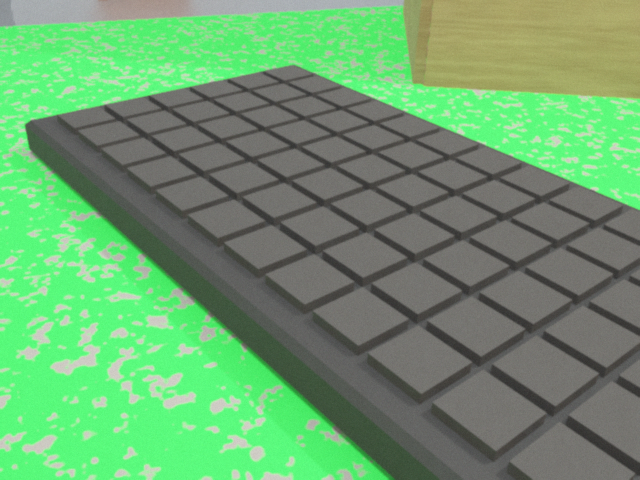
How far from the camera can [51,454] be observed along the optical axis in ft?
0.485

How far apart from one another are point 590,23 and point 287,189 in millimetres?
203

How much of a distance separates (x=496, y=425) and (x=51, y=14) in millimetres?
3401

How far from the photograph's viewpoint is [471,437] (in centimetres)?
13.5

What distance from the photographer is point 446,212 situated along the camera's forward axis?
0.687 feet

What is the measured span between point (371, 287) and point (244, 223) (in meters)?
0.044

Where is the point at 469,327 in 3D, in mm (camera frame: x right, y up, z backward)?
(34, -20, -162)

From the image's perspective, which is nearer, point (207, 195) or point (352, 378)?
point (352, 378)

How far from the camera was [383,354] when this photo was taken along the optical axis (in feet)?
0.503

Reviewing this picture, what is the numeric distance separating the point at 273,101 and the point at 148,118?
0.168 ft

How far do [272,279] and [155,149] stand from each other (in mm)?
88

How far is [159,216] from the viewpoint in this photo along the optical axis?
0.679ft

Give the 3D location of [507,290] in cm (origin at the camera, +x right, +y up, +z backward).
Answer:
(4.7, -1.3, -17.6)

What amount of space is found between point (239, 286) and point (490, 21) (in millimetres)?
224

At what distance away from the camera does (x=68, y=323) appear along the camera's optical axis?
7.29 inches

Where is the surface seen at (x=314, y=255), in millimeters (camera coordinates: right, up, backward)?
(-1, -4, -186)

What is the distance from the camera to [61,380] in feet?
0.547

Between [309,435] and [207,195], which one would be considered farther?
[207,195]

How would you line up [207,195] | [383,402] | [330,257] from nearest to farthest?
1. [383,402]
2. [330,257]
3. [207,195]

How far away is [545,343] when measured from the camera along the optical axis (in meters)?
0.158

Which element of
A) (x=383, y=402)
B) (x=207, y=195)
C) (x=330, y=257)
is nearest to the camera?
(x=383, y=402)

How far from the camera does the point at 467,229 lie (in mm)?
201
